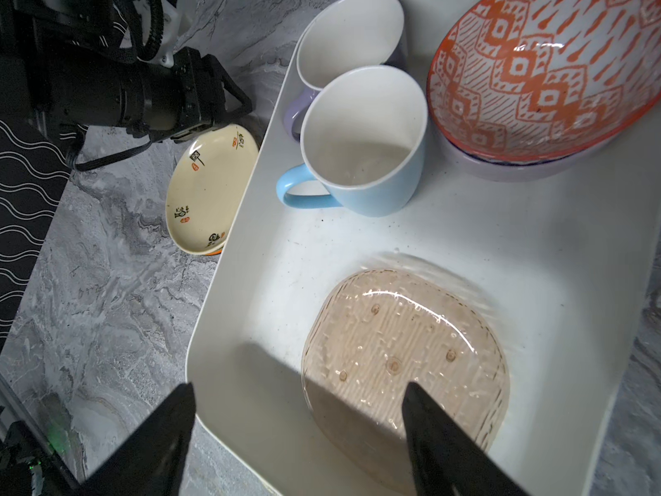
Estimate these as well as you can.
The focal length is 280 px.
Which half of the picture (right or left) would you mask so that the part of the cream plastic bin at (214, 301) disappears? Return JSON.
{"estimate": "left"}
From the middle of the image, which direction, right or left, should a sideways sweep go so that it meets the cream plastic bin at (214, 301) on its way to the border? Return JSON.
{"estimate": "left"}
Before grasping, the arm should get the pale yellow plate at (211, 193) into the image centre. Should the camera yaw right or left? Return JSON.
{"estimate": "left"}
